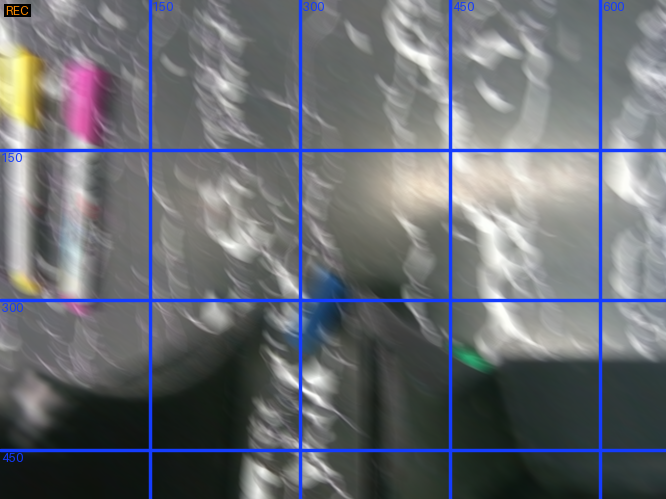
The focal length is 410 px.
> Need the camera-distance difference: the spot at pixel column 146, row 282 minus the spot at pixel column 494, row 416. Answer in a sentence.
The spot at pixel column 146, row 282 is more remote from the camera than the spot at pixel column 494, row 416 by 198 mm.
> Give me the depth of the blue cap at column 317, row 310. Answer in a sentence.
The camera's distance to the blue cap at column 317, row 310 comes out to 200 mm.
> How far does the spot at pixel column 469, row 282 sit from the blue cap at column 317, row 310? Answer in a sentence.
Measured in 3D, the distance from the blue cap at column 317, row 310 to the spot at pixel column 469, row 282 is 73 mm.
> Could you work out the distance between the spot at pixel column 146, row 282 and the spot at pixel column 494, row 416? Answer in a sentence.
In the real scene, the spot at pixel column 146, row 282 and the spot at pixel column 494, row 416 are separated by 233 mm, point to point.
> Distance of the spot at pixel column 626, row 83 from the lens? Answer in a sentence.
The camera's distance to the spot at pixel column 626, row 83 comes out to 168 mm.
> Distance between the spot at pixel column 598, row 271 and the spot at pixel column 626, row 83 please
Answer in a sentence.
The actual distance between the spot at pixel column 598, row 271 and the spot at pixel column 626, row 83 is close to 79 mm.
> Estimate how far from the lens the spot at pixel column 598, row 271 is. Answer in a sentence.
Looking through the camera, the spot at pixel column 598, row 271 is about 177 mm away.
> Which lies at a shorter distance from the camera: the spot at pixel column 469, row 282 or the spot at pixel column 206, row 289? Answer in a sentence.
When the spot at pixel column 469, row 282 and the spot at pixel column 206, row 289 are compared by distance to the camera, the closer is the spot at pixel column 469, row 282.
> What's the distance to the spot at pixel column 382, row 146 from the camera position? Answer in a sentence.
The spot at pixel column 382, row 146 lies at roughly 196 mm from the camera.
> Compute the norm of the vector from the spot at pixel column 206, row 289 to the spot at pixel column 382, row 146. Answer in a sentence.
The distance separating the spot at pixel column 206, row 289 and the spot at pixel column 382, row 146 is roughly 121 mm.
